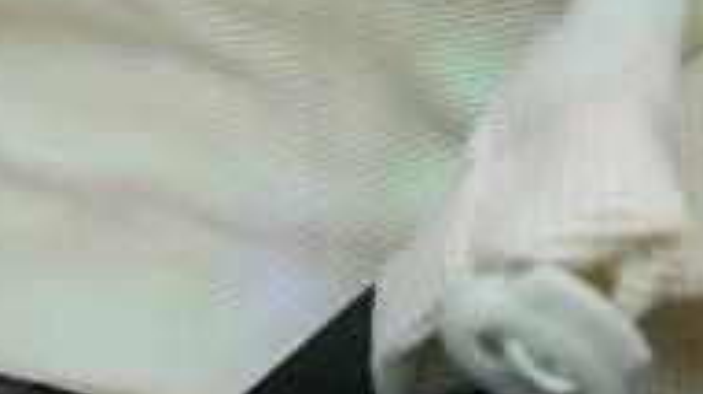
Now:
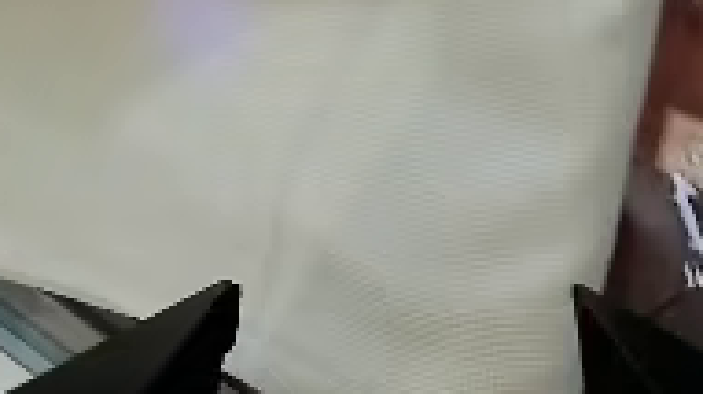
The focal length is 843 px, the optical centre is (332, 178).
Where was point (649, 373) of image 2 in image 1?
on the gripper
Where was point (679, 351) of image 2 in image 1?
on the gripper
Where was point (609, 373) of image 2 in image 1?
on the gripper
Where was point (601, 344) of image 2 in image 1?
on the gripper
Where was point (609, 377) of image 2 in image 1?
on the gripper
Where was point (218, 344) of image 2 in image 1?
on the gripper
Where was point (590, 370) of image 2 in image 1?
on the gripper
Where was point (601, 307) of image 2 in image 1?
on the gripper
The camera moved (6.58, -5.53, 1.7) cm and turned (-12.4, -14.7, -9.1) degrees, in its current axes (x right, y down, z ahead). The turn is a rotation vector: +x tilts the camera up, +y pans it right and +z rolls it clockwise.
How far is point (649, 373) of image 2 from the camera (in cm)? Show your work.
Same point in image 1: it moves with the camera, so can't triangulate
Depth by eye ~ 12.6 cm
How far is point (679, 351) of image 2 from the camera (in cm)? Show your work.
Same point in image 1: it moves with the camera, so can't triangulate
Depth by eye ~ 13.0 cm
